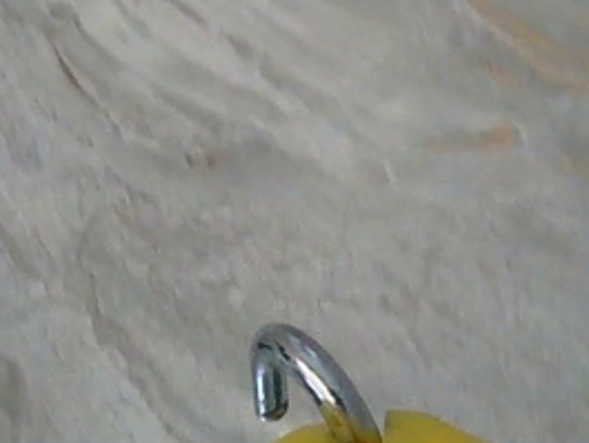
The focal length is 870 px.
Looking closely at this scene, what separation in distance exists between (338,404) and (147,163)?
0.178 m

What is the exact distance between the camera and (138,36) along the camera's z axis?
0.261m

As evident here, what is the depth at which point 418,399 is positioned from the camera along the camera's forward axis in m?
0.210

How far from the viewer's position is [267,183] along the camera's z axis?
0.235 metres

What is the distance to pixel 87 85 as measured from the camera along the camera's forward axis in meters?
0.272

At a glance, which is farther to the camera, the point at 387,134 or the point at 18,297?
the point at 18,297

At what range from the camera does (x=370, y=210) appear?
218 millimetres

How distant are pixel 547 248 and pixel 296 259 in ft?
0.220

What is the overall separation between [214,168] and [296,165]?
0.027 metres

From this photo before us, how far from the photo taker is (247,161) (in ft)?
0.783

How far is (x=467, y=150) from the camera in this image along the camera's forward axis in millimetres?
203

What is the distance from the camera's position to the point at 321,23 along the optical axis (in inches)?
8.90

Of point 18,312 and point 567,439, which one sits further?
point 18,312

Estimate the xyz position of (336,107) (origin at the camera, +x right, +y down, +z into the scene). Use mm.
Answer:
(11, -30, 223)

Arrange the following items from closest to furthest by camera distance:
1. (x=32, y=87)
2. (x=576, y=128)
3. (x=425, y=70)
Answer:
1. (x=576, y=128)
2. (x=425, y=70)
3. (x=32, y=87)

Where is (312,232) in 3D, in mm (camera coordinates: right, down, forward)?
(5, 3, 227)

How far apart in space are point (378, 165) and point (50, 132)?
11.9cm

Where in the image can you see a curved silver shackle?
(305,384)
